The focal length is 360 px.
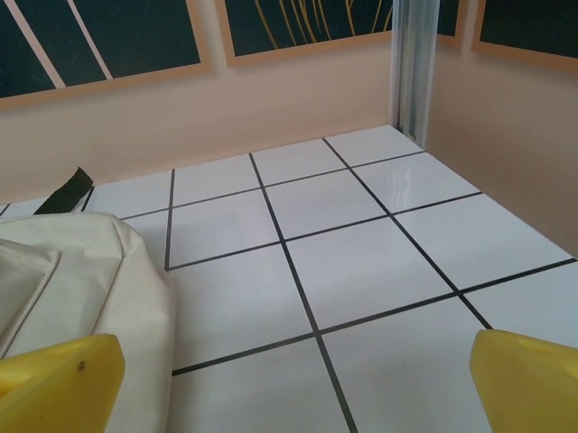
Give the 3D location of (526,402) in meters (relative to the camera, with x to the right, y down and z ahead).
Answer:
(0.049, 0.038, 0.073)

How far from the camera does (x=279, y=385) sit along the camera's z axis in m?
0.20

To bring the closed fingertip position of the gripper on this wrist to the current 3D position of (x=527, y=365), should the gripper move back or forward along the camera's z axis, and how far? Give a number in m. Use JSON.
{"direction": "back", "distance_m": 0.021}

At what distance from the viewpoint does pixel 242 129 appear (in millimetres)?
484

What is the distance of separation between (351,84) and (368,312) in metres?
0.36

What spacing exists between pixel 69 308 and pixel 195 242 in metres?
0.12

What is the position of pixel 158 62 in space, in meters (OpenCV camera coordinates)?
(-0.155, -0.188, 0.422)

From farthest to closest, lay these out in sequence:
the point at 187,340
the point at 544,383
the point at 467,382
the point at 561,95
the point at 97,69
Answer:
the point at 97,69, the point at 561,95, the point at 187,340, the point at 467,382, the point at 544,383

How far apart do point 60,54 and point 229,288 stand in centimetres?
34.3

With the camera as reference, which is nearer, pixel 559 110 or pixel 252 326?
pixel 252 326

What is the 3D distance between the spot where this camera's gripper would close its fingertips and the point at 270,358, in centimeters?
13.3

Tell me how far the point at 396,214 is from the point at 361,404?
0.587 feet

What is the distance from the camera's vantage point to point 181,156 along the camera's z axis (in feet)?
1.58

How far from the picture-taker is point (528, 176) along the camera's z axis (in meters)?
0.34

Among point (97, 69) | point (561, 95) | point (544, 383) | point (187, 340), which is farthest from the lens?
point (97, 69)

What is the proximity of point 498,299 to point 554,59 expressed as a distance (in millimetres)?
219

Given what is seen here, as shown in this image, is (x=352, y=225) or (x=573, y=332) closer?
(x=573, y=332)

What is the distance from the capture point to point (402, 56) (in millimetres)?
473

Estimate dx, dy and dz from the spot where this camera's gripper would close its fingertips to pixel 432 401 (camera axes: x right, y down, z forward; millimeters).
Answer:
(73, 60, 91)

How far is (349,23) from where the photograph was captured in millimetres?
449

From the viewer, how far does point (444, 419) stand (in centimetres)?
17.6

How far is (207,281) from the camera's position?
0.912ft

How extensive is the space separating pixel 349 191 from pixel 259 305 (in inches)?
6.44

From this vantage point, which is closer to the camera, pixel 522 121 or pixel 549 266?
pixel 549 266

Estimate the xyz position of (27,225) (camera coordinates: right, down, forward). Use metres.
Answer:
(-0.186, 0.003, 0.252)

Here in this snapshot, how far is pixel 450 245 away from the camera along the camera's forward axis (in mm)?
279

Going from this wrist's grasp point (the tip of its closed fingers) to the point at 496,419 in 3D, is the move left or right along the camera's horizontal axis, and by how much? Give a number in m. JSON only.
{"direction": "right", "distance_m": 0.047}
